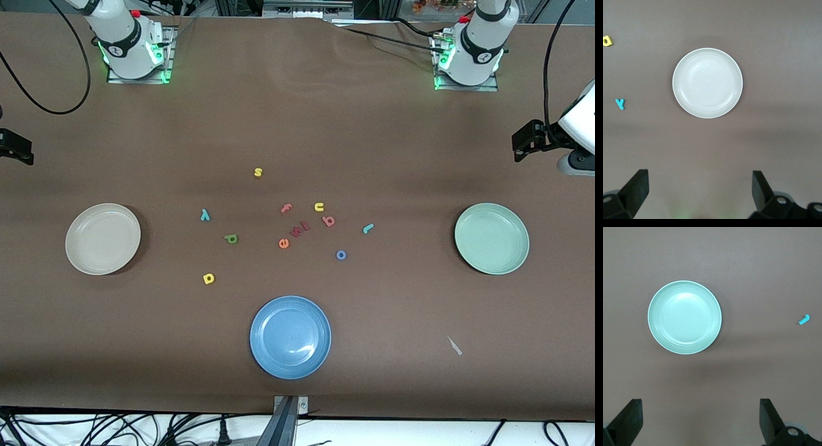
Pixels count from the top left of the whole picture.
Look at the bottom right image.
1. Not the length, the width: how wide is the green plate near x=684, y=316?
~19.7 centimeters.
